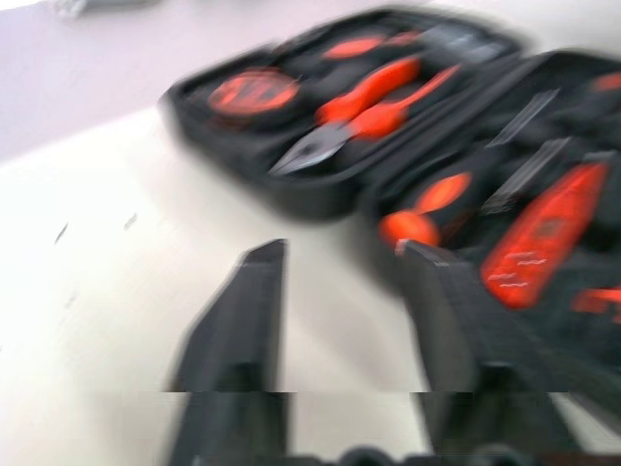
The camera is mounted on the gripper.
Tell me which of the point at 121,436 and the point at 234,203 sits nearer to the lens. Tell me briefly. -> the point at 121,436
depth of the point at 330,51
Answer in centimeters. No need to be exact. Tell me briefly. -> Estimated at 27 cm.
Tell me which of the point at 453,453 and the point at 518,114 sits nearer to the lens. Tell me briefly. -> Closer: the point at 453,453
